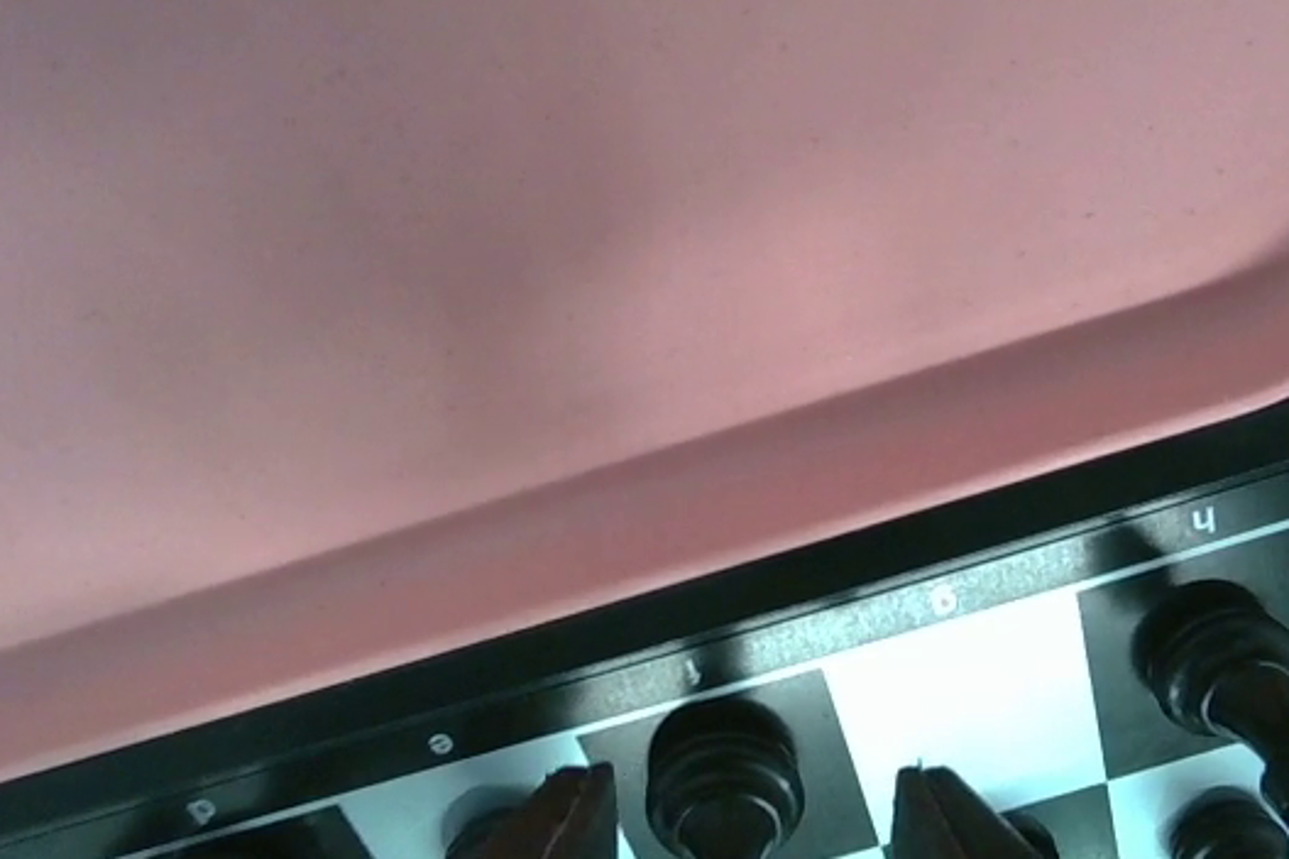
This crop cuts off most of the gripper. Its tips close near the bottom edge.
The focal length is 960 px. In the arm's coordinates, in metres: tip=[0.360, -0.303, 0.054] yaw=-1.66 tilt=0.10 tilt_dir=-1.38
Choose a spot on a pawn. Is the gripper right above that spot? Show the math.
Pawn: pixel (1231, 847)
Where the gripper would land: (741, 694)
Error right in the image: about 0.065 m
Error up in the image: about -0.025 m
Image right, in the arm's axes = (cos(yaw), sin(yaw)) = (cos(-1.66), sin(-1.66)) = (-0.089, -0.996)
Image up, in the arm's axes = (-sin(yaw), cos(yaw)) = (0.996, -0.089)
Move = error right * image right + error up * image up = 0.065 * (-0.089, -0.996) + (-0.025) * (0.996, -0.089) = (-0.031, -0.063) m
Target = tip + move = (0.360, -0.303) + (-0.031, -0.063) = (0.329, -0.366) m
Distance to move = sqrt((-0.031)^2 + (-0.063)^2) = 0.070 m
Lined up (within 0.02 m)? 0.070 >= 0.02, so no
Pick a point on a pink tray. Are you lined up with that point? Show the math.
Pink tray: pixel (475, 267)
Where the gripper would land: (741, 694)
Error right in the image: about -0.029 m
Error up in the image: about 0.050 m
Image right, in the arm's axes = (cos(yaw), sin(yaw)) = (cos(-1.66), sin(-1.66)) = (-0.089, -0.996)
Image up, in the arm's axes = (-sin(yaw), cos(yaw)) = (0.996, -0.089)
Move = error right * image right + error up * image up = -0.029 * (-0.089, -0.996) + 0.050 * (0.996, -0.089) = (0.052, 0.024) m
Target = tip + move = (0.360, -0.303) + (0.052, 0.024) = (0.412, -0.279) m
Distance to move = sqrt(0.052^2 + 0.024^2) = 0.057 m
Lined up (within 0.02 m)? 0.057 >= 0.02, so no
